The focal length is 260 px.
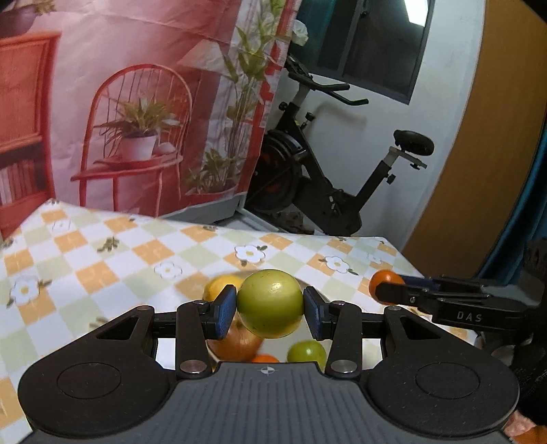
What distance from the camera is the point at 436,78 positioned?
100.1 centimetres

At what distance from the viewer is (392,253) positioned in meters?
0.62

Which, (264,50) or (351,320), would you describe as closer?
(351,320)

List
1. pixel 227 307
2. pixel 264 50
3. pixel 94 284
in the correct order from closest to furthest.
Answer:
1. pixel 227 307
2. pixel 94 284
3. pixel 264 50

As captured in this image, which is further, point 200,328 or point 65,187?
point 65,187

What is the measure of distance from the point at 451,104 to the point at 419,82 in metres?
0.22

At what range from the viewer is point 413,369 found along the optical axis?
0.173 feet

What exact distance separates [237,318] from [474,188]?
878mm

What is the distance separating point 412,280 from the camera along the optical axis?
23.6cm

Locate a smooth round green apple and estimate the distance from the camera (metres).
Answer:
(269, 302), 0.136 metres

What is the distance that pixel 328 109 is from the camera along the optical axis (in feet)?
4.71

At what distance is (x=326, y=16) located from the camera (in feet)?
4.48

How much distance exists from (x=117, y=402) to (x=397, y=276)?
24.9 centimetres

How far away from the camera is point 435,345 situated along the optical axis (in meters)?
0.06

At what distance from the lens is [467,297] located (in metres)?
0.16

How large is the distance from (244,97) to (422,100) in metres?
0.97

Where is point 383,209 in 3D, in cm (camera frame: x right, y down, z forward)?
(69.9, -12.9, 143.2)

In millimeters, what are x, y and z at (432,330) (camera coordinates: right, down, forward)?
(57, 35, 71)
